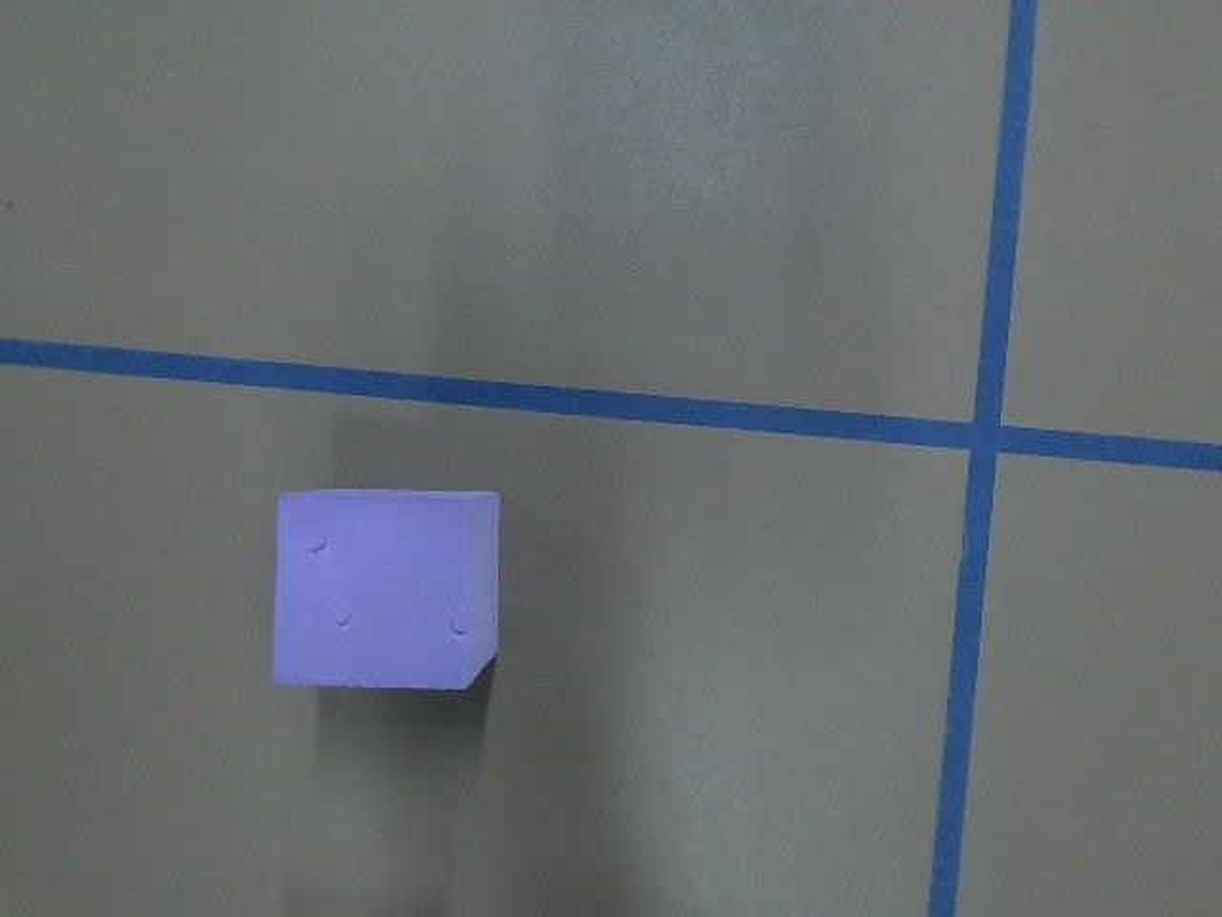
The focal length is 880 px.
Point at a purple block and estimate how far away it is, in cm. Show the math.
Location: (384, 572)
Edge pixels: (385, 685), (388, 491)
Span in pixels = √((388 − 385)² + (685 − 491)²) = 194 px
Physical span ≈ 6.1 cm
Distance = focal length × physical span / span in pixels = 880 × 6.1 / 194 = 27.7 cm
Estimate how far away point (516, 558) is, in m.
0.338
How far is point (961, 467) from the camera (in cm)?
33.4
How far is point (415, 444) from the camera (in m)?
0.340
